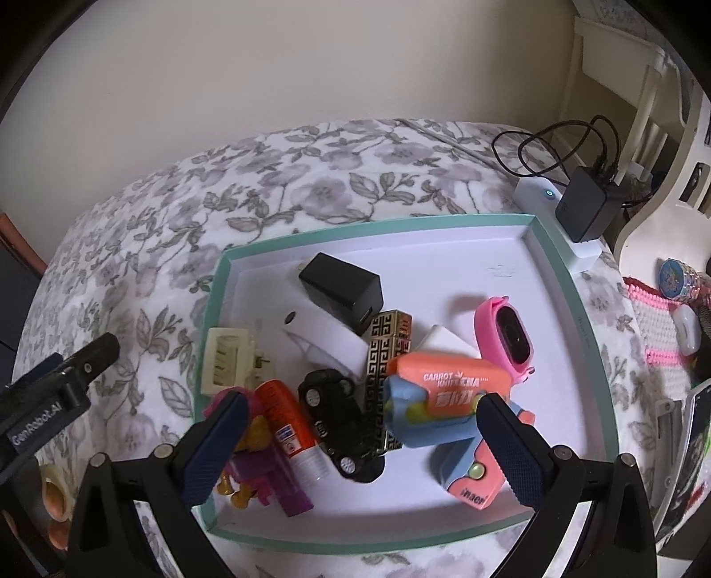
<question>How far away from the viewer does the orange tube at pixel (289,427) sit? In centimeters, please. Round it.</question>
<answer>Estimated at 15 centimeters.</answer>
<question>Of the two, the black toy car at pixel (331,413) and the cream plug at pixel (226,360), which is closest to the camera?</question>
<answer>Should be the black toy car.</answer>
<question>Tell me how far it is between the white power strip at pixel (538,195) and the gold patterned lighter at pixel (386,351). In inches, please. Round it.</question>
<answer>Around 9 inches, point to point.</answer>
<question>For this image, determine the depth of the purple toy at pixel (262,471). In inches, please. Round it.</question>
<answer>5 inches, roughly.</answer>
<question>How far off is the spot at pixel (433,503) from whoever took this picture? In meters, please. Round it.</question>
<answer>Around 0.14 meters.</answer>
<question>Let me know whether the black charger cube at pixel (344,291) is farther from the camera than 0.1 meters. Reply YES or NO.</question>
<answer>YES</answer>
